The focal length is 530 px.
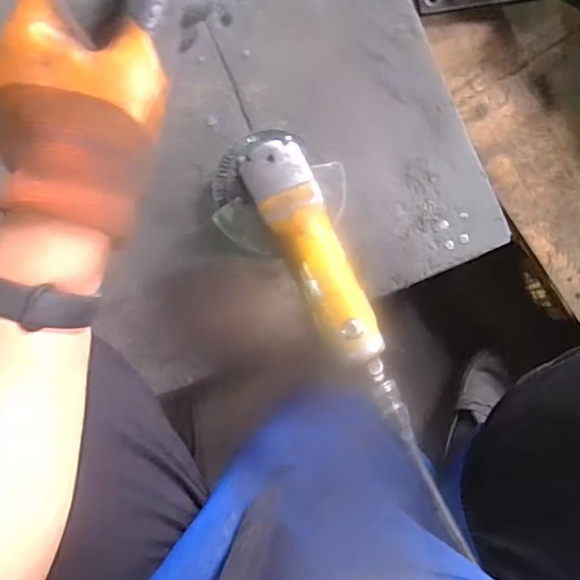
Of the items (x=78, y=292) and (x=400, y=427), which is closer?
(x=78, y=292)

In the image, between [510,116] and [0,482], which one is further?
[510,116]

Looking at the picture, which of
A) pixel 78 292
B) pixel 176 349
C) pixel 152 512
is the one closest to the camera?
pixel 78 292

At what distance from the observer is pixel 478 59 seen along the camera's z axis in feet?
2.052

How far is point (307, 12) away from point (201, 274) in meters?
0.246

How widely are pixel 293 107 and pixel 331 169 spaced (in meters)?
0.079

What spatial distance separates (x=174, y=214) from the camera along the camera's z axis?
1.517 ft

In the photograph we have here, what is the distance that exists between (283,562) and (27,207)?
24.5 centimetres

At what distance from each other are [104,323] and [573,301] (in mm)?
514

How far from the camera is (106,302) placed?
0.459 meters

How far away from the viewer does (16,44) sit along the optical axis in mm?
245

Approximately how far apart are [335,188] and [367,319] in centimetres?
12.4

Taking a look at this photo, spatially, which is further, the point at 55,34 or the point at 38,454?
the point at 38,454

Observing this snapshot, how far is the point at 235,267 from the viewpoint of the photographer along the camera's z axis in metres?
0.455

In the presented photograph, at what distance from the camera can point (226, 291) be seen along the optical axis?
17.93 inches

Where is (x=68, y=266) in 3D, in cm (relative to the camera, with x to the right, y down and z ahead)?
(-9.7, -1.1, 25.6)

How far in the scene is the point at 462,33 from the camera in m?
0.633

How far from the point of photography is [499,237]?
0.444 m

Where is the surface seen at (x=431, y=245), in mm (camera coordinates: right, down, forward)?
(124, -39, 446)

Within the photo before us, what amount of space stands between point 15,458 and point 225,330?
0.675 feet

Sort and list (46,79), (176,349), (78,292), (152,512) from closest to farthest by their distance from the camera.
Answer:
(46,79), (78,292), (152,512), (176,349)

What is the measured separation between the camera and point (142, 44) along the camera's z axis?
248mm

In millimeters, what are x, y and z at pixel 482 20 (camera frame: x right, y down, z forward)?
(243, -340, 634)
